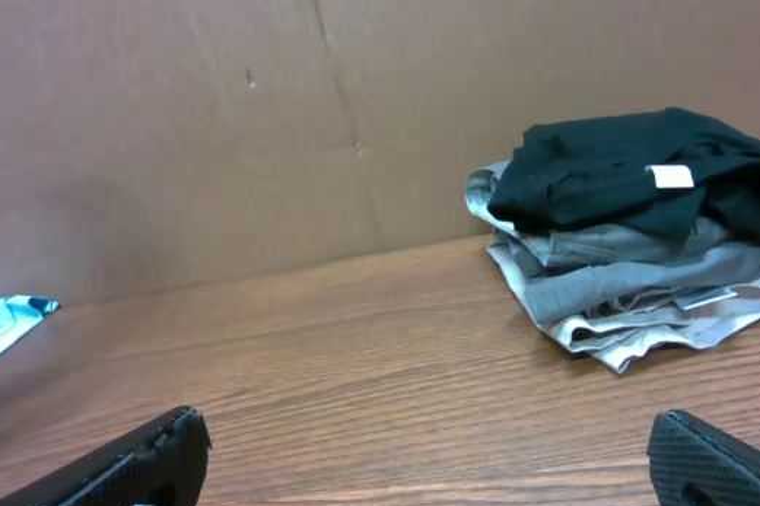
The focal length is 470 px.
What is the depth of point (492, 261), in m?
0.560
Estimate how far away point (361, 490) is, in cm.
30.7
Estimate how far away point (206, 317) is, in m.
0.581
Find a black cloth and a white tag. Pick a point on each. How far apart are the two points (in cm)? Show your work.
Black cloth: at (575, 184), depth ≈ 37.1 cm
White tag: at (673, 174), depth ≈ 35.4 cm
Offset in the image plane ≈ 6.9 cm
Depth offset = 37.1 - 35.4 = 1.7 cm
Straight-line distance = sqrt(offset in the image plane^2 + depth offset^2) = sqrt(6.9^2 + 1.7^2) = 7.1 cm
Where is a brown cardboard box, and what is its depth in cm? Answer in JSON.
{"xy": [216, 140], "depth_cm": 58.6}
